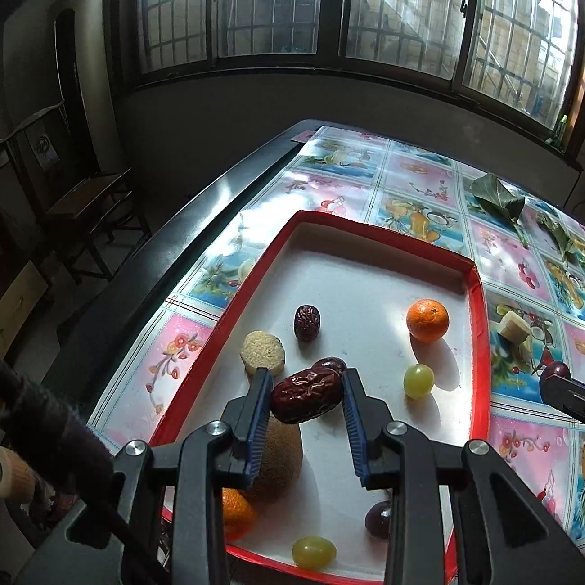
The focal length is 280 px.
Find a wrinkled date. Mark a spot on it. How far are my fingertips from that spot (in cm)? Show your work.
Where the fingertips would meet: pixel (306, 376), depth ≈ 13.1 cm
Wrinkled date: pixel (305, 394), depth ≈ 10.8 cm
Ahead = object depth - fingertip depth = 10.8 - 13.1 = -2.3 cm
Right of the fingertips ≈ 0.0 cm
Down from the fingertips ≈ 0.2 cm
Total distance = sqrt(ahead^2 + right^2 + down^2) = sqrt((-2.3)^2 + 0.0^2 + 0.2^2) = 2.3 cm
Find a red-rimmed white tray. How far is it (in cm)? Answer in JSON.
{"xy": [360, 273], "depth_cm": 26.6}
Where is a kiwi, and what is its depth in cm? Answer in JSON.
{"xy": [281, 465], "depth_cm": 13.0}
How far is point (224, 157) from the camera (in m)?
1.31
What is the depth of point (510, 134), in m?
0.82
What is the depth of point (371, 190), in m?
0.38
